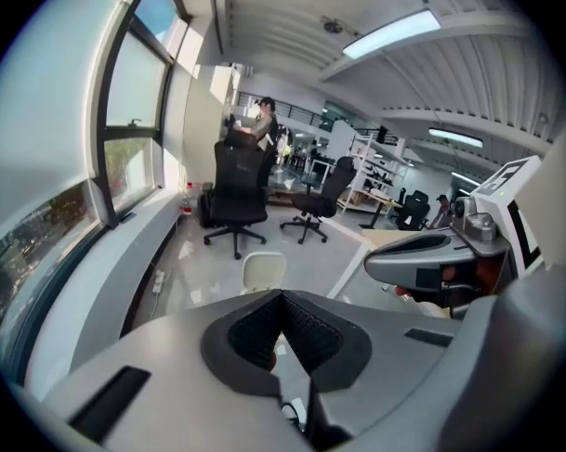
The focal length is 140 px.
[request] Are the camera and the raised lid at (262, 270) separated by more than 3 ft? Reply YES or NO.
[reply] NO
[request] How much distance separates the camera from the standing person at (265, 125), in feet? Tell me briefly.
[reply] About 4.8 ft.
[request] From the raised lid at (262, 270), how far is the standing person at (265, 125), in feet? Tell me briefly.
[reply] Looks like 5.5 ft.
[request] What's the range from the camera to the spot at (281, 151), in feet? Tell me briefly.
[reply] Close to 5.7 ft.
